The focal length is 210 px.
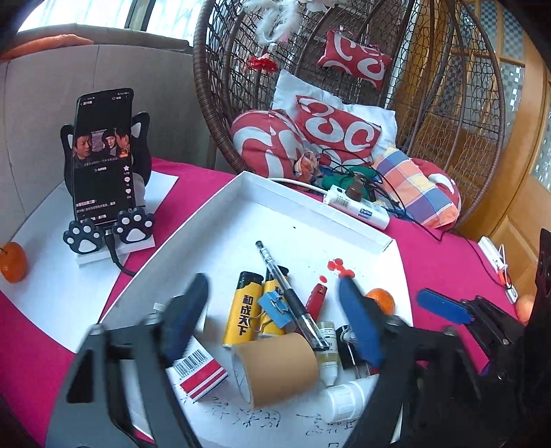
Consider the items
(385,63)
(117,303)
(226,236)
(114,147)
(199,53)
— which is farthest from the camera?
(385,63)

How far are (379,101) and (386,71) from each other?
16.3cm

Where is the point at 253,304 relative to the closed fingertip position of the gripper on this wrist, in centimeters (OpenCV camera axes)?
(-1.6, 3.4, 4.5)

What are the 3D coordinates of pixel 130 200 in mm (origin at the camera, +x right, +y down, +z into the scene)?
(-144, -25, 178)

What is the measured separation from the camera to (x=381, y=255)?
29.6cm

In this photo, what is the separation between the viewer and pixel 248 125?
395mm

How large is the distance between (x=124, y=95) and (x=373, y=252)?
39.9cm

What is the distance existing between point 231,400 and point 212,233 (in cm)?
17.8

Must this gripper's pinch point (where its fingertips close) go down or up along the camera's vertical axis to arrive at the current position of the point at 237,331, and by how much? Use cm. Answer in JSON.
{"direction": "down", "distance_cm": 5.0}

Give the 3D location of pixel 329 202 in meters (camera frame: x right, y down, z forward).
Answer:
(0.100, -0.041, 0.363)

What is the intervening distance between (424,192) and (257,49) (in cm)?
67.6

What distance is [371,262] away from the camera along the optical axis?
0.942ft

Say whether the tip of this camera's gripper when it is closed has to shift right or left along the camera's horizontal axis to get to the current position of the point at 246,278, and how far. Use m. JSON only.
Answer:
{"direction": "left", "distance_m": 0.024}

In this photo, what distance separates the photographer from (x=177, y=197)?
281 millimetres

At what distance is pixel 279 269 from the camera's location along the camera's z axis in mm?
212

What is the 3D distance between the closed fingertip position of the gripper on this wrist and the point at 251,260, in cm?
10.3

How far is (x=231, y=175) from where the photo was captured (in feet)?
1.177

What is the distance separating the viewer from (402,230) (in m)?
0.395

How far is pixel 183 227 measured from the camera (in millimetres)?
188

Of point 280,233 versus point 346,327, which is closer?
point 346,327

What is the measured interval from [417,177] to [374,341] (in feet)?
2.115

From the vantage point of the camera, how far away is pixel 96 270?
0.159m

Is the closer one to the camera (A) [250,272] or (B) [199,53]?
(A) [250,272]

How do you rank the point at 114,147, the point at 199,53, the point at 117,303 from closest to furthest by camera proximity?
the point at 117,303 → the point at 114,147 → the point at 199,53

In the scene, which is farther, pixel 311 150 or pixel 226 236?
pixel 311 150

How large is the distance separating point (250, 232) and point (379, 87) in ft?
3.071

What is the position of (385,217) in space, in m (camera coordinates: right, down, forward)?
(0.209, -0.014, 0.353)
